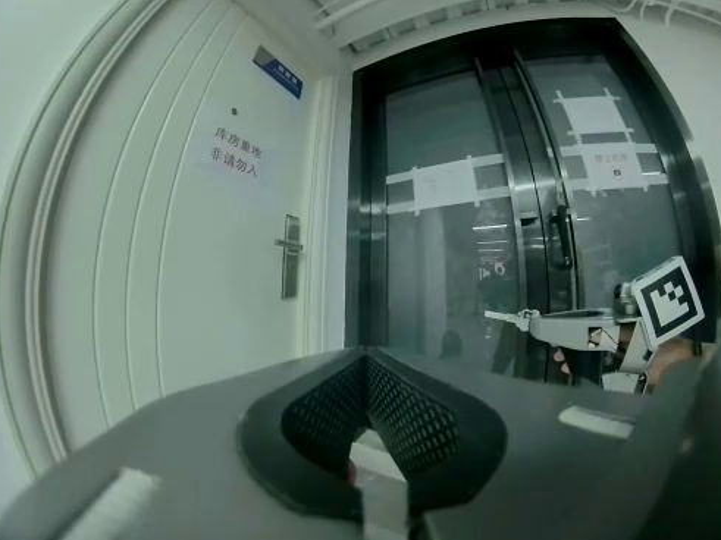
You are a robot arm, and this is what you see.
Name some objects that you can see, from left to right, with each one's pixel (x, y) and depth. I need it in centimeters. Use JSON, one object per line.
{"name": "white paper sign", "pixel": [235, 154], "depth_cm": 65.0}
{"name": "white paper sign", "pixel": [448, 184], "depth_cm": 105.5}
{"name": "black glass double door", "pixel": [507, 175], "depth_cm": 88.0}

